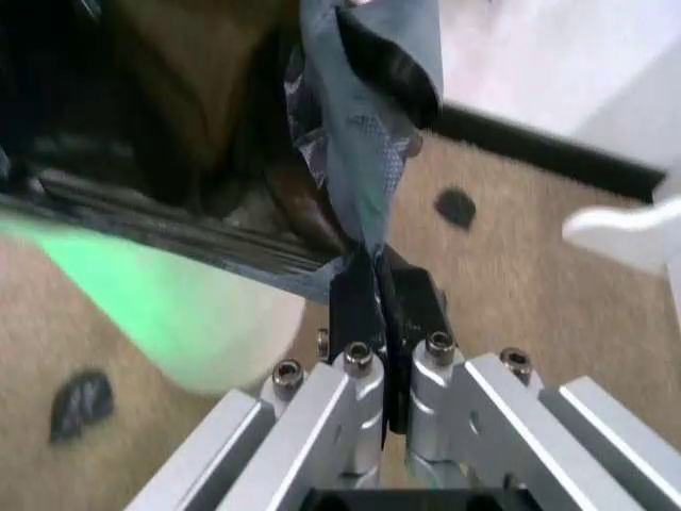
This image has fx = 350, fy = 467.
Which sits further from the lens, the point at (135, 378) or the point at (467, 116)?
1. the point at (135, 378)
2. the point at (467, 116)
Answer: 2. the point at (467, 116)
Let me know the depth of the point at (192, 399).
1. 0.25 metres
2. 0.43 metres
3. 0.09 metres
4. 0.15 metres
Answer: 2. 0.43 metres
Camera-wise, the point at (581, 121) or the point at (131, 424), which is closer?
1. the point at (131, 424)
2. the point at (581, 121)
Answer: 1. the point at (131, 424)
Distance, the point at (135, 378) to the point at (626, 72)?
1. 0.35 metres
2. 0.74 metres
Answer: 2. 0.74 metres
How far does the point at (591, 326) lie from the point of view of this shot?
1. 0.47 metres
2. 0.30 metres
Answer: 1. 0.47 metres
What's the z-distance of the point at (626, 72) from the camera?
1. 0.50 metres
2. 0.24 metres
3. 1.04 metres
Answer: 1. 0.50 metres
Please give distance of the point at (591, 326) from the point at (192, 399).
1. 0.89 metres
2. 0.53 metres
Answer: 2. 0.53 metres
